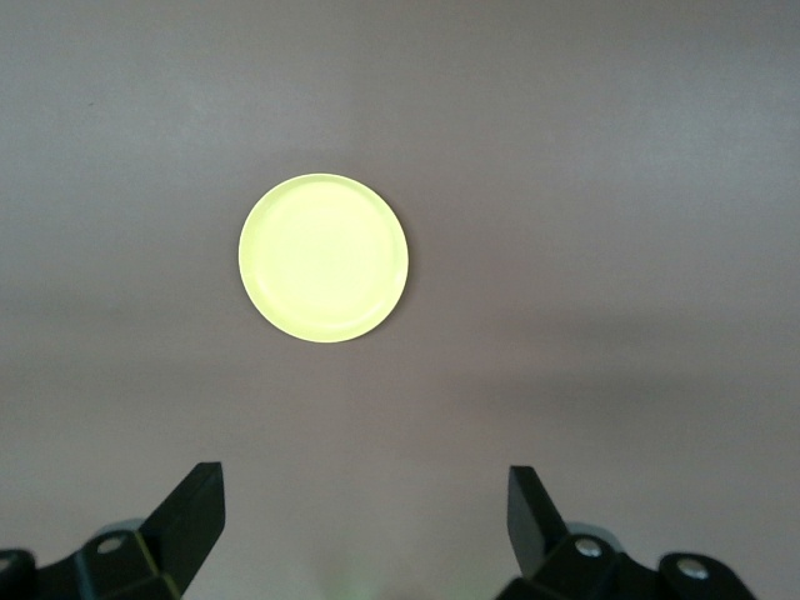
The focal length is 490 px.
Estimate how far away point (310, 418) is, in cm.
58.3
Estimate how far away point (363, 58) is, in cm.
50.6
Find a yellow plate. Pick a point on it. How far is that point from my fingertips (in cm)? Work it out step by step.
Where the fingertips would meet: at (371, 478), depth ~ 16.4 cm
Yellow plate: at (323, 250), depth ~ 54.0 cm
Forward = object depth - fingertip depth = 54.0 - 16.4 = 37.6 cm
Right of the fingertips ~ -7.8 cm
Down from the fingertips ~ -11.7 cm
Straight-line distance = sqrt(forward**2 + right**2 + down**2) = sqrt(37.6**2 + (-7.8)**2 + (-11.7)**2) = 40.1 cm
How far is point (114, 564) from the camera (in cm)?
10.0
